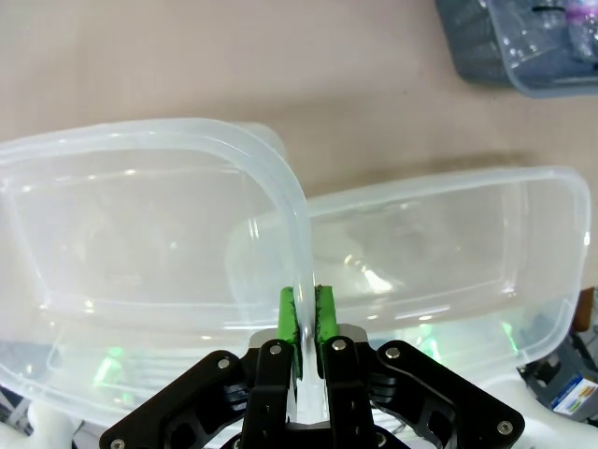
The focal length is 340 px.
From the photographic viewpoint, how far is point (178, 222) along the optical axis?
332 mm

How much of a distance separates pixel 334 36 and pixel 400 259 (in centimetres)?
24.3

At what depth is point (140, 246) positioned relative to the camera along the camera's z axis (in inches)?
13.54

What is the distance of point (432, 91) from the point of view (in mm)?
295

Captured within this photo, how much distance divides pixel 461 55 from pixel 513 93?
7.3 centimetres

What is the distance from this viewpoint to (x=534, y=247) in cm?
34.5

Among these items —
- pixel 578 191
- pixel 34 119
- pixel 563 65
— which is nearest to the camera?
pixel 578 191

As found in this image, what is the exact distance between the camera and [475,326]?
0.391 meters

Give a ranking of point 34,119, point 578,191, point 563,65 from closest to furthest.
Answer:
point 578,191, point 563,65, point 34,119

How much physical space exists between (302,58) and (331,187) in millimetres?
132

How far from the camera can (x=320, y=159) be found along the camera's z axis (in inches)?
13.03

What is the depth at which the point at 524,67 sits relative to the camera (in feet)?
0.875

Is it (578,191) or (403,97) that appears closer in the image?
(578,191)

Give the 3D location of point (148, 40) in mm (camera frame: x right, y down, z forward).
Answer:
(-159, -201, 293)

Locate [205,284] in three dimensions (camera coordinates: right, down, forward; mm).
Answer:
(-103, 58, 359)

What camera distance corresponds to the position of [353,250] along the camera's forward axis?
14.35 inches

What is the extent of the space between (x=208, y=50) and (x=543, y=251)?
445 millimetres

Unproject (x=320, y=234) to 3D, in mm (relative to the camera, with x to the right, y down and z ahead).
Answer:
(22, 3, 361)

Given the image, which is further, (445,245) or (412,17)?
(445,245)

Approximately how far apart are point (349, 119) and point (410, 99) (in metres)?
0.064

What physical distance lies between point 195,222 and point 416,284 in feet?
0.833

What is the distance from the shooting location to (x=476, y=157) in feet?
1.033
